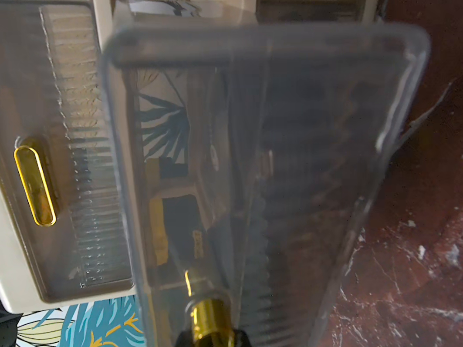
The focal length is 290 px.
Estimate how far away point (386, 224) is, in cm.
18.9
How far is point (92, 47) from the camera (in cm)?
14.3
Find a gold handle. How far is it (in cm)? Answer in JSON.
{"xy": [30, 159], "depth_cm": 15.9}
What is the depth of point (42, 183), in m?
0.17
